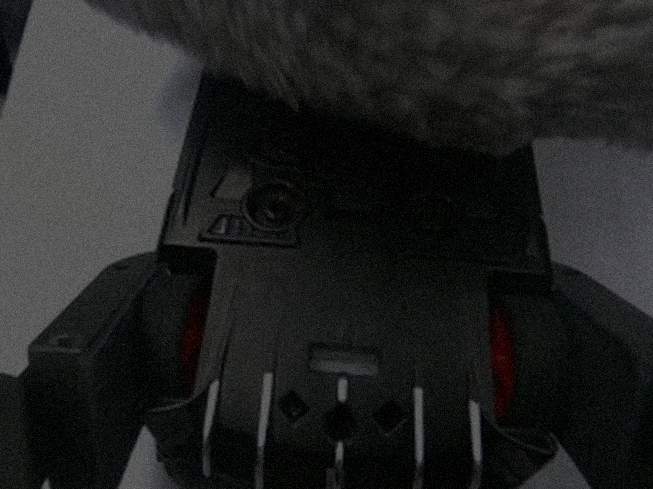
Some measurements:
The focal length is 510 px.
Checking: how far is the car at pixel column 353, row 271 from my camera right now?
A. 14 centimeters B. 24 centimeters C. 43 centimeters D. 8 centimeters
D
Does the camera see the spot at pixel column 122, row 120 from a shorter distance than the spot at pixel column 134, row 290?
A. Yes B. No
B
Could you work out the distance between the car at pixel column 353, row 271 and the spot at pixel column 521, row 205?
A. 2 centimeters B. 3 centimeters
B
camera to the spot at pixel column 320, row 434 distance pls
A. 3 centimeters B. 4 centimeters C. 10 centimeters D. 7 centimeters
D
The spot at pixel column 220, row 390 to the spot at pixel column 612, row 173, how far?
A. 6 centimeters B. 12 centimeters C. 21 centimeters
B
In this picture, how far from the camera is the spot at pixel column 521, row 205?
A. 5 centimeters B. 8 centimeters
B
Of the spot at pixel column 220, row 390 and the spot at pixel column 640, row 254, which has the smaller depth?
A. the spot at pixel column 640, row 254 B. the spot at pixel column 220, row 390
B
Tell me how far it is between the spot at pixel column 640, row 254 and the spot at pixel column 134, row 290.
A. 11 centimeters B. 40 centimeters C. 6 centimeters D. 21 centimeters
A
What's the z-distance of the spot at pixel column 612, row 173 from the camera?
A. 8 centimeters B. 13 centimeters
B
